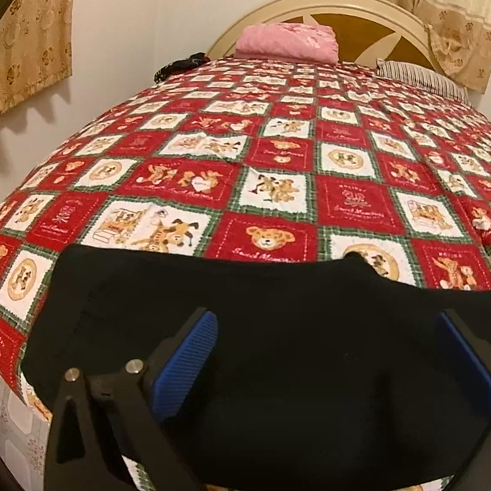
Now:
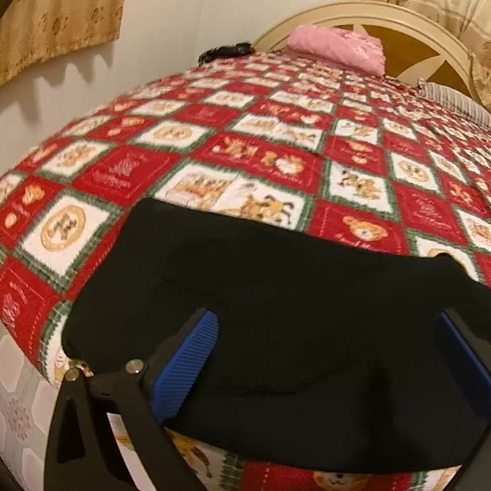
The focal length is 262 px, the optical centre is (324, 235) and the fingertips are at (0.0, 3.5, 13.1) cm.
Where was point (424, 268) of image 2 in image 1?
[317, 275]
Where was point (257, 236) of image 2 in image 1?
[144, 266]
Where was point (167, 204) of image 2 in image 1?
[83, 247]
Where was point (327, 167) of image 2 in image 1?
[244, 174]
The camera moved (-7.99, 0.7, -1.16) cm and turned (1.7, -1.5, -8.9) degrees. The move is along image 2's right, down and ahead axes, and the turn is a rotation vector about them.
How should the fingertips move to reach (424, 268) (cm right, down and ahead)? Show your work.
Match in image 1: (317, 275)
Lens distortion: small
Without the rotation = (317, 275) rotated by (-1.7, 1.5, 8.9) degrees = (317, 282)
Parallax in x = 317 - 424 = -107 px
Pixels from centre = 317 - 324 = -7 px
Depth = (focal length * move right - pixels from centre * move ahead) / parallax = (262 * (-7.99) - (-7) * (-1.16)) / (-107) = (-2093.38 - 8.12) / (-107) = -2101.5 / (-107) = 19.6 cm
Right of the camera ≈ 8.0 cm
Down from the camera ≈ 2.6 cm
From the fingertips = (right, down, depth) - fingertips = (8.0, 2.6, 19.6) - (0.0, 3.5, 13.1) = (8.0, -0.9, 6.5) cm
Between the fingers? no
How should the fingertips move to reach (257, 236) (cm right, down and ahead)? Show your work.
Match in image 1: (144, 266)
Lens distortion: too large to triangulate
Estimated depth ≈ 16.5 cm
Right of the camera = (x - centre x) * depth / focal length = (257 - 324) * 16.5 / 262 = -4.2 cm
Down from the camera = (y - centre y) * depth / focal length = (236 - 235) * 16.5 / 262 = 0.1 cm
From the fingertips = (right, down, depth) - fingertips = (-4.2, 0.1, 16.5) - (0.0, 3.5, 13.1) = (-4.2, -3.4, 3.4) cm
Between the fingers? no
